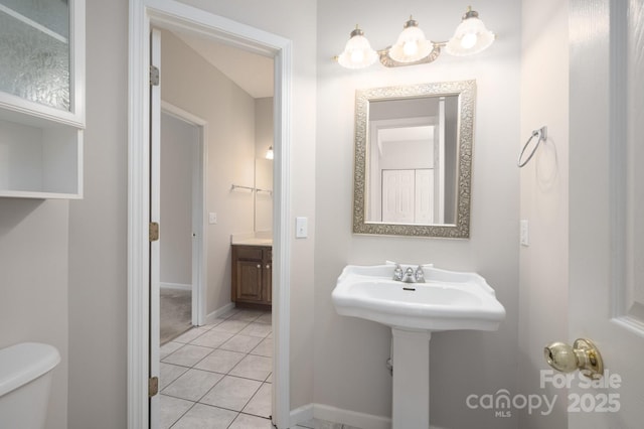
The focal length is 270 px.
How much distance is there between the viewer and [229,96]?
10.8 ft

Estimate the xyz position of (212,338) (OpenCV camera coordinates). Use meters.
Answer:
(-1.07, 1.22, 2.63)

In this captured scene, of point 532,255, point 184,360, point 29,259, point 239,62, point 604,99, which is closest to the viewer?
point 604,99

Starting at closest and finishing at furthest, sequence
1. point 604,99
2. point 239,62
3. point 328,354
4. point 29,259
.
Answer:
point 604,99
point 29,259
point 328,354
point 239,62

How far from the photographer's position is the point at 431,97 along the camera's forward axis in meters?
1.49

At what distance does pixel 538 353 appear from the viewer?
119cm

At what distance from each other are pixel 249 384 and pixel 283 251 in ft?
3.78

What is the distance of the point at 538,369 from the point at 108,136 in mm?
2145

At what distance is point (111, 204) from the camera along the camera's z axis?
1.17 metres

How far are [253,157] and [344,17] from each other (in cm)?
251

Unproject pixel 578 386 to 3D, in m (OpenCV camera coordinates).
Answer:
(0.49, 0.33, 0.51)

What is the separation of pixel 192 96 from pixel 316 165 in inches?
73.6

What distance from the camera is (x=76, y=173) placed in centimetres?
97

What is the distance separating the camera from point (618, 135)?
1.40 feet

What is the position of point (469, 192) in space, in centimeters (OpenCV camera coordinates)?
(79, -12, 144)

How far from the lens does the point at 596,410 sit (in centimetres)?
46

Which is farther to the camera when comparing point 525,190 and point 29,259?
point 525,190

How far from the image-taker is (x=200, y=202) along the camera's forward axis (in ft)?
9.49

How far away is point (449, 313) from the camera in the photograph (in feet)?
3.36

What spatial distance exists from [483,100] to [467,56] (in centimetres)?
25

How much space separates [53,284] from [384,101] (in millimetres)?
1760

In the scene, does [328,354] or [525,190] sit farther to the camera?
[328,354]

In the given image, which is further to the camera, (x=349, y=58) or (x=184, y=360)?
(x=184, y=360)
